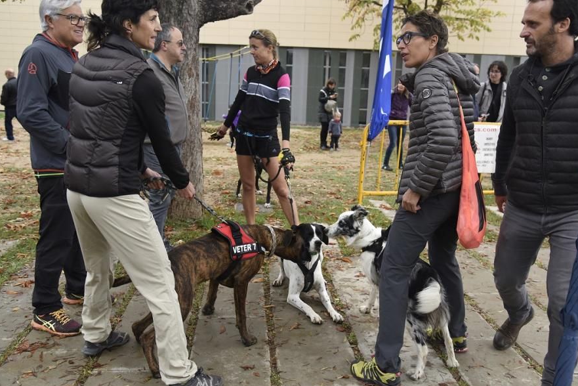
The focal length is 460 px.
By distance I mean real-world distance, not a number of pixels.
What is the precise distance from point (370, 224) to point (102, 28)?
2.56 m

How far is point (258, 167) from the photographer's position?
22.5 feet

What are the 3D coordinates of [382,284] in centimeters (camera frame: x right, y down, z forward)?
(58, 57, 285)

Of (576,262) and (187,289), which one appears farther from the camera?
(187,289)

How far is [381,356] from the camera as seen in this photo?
2.87 metres

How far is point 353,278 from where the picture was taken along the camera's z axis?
4.64 meters

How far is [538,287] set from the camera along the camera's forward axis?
4477mm

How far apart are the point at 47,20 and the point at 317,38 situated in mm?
21296

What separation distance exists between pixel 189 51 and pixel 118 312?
129 inches

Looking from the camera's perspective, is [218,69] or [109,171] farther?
[218,69]

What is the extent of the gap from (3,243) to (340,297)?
3.87 meters

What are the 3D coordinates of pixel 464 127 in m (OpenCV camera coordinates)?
(1.02, -0.38, 2.64)

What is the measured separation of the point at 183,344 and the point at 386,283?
4.12 ft

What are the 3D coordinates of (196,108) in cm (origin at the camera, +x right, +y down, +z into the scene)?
(-117, -107, 588)

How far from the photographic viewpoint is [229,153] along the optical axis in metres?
13.1

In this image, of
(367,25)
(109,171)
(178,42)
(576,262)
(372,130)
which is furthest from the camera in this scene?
(367,25)

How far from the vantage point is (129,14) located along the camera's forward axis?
2455mm

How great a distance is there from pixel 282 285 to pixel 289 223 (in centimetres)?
143

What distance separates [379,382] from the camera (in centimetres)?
287

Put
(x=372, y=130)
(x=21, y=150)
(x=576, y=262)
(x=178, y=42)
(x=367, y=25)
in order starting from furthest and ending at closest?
(x=367, y=25), (x=21, y=150), (x=372, y=130), (x=178, y=42), (x=576, y=262)

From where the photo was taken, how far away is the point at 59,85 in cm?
329

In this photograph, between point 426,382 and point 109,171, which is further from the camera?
point 426,382

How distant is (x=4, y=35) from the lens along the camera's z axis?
79.5 ft
